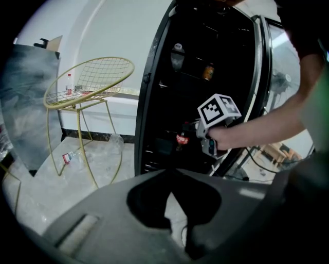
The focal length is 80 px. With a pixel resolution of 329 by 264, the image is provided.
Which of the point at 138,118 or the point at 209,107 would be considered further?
the point at 138,118

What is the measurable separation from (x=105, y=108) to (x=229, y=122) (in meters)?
0.74

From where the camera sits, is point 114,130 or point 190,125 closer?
point 190,125

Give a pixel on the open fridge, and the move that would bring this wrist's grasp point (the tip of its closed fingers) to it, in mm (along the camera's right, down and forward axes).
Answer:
(146, 108), offset (-69, -120, 106)

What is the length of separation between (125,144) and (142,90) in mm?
646

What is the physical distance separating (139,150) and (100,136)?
602 millimetres

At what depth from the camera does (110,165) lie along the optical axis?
45.5 cm

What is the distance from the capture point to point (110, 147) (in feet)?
1.68

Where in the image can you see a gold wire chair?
(88, 83)

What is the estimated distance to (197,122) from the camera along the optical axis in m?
0.23

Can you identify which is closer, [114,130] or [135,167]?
[135,167]

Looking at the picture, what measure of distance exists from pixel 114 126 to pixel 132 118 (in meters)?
0.17

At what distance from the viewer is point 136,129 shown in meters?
0.24

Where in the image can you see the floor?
(36, 191)

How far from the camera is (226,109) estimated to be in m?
0.15

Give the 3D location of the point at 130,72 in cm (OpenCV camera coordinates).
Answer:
(-17.6, -28.2, 29.9)

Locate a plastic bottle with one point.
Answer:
(66, 157)

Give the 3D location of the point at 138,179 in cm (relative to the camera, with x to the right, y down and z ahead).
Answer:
(-3.2, 5.2, 7.4)

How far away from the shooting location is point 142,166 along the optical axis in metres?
0.34

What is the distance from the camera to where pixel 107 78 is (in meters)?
0.53

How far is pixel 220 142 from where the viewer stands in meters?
0.18
